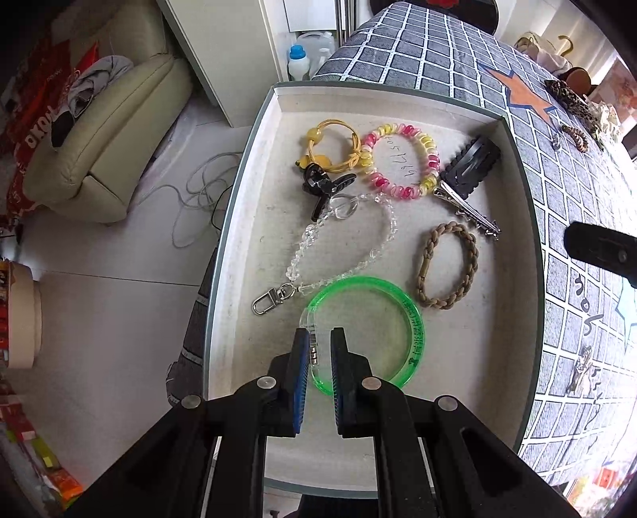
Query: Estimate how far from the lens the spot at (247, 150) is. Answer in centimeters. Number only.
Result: 15.1
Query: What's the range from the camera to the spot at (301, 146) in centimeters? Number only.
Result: 18.3
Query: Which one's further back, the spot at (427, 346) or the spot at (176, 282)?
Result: spot at (176, 282)
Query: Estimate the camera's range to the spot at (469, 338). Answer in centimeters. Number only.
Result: 14.4
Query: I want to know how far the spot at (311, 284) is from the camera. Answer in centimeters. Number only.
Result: 15.7
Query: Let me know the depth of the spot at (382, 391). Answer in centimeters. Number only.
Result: 7.2
